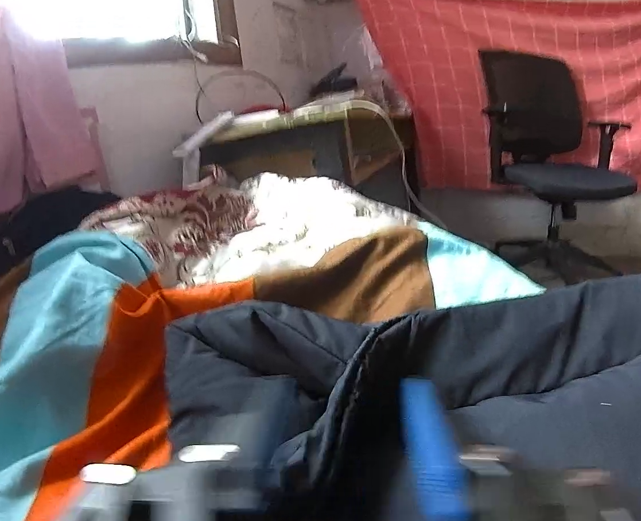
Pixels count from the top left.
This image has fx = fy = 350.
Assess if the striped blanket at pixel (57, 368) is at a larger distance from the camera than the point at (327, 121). No
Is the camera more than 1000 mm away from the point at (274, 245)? No
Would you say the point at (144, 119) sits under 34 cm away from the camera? No
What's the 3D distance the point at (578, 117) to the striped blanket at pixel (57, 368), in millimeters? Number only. 1677
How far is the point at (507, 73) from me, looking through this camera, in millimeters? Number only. 1108
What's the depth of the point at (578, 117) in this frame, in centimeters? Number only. 107.4
